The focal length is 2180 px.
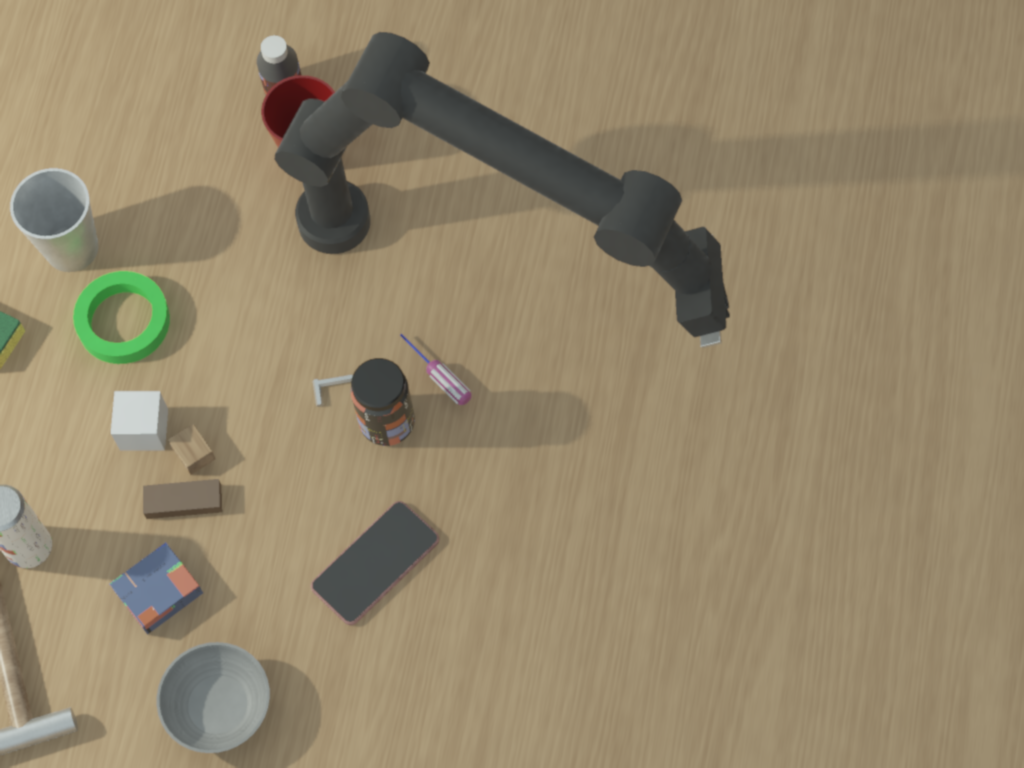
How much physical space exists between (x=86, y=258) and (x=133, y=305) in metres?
0.079

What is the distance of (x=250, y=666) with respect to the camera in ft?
7.728

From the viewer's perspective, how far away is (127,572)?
94.36 inches

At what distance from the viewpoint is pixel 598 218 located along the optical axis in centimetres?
215.8

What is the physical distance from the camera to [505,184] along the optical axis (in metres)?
2.601

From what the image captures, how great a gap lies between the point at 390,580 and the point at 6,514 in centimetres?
42.0

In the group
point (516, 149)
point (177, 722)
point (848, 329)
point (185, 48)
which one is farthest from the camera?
point (185, 48)

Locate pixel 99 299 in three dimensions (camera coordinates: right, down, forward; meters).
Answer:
(-0.483, -0.099, 2.551)

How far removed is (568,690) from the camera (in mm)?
2355

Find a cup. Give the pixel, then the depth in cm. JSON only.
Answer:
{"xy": [55, 214], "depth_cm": 257.1}

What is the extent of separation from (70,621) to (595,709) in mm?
587

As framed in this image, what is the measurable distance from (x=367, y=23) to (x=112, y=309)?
1.582 ft

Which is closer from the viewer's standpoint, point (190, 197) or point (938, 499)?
point (938, 499)

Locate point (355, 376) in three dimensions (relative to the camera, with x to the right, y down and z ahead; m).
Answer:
(-0.171, -0.008, 2.384)

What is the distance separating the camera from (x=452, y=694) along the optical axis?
2358 mm

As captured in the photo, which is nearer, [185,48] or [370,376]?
[370,376]

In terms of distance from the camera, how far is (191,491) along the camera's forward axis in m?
2.442

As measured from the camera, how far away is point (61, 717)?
2337 mm
